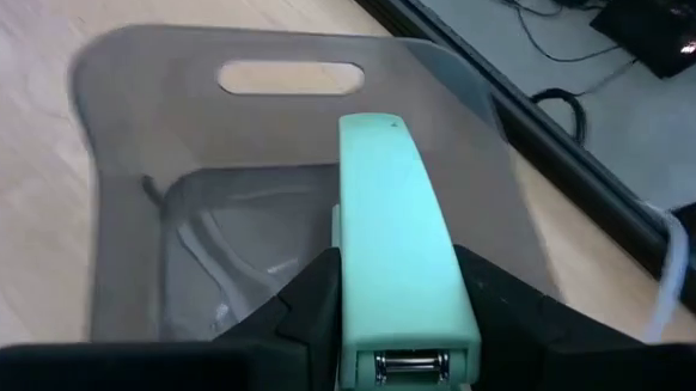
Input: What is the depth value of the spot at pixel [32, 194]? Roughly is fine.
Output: Depth: 17 centimetres.
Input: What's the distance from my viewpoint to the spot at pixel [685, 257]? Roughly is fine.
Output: It's 22 centimetres away.
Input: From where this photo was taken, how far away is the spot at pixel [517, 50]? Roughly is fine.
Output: Estimated at 142 centimetres.
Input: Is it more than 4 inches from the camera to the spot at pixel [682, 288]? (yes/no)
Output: yes
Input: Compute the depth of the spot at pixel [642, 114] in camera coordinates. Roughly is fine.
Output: About 142 centimetres from the camera.
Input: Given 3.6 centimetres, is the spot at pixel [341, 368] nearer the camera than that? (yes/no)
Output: no
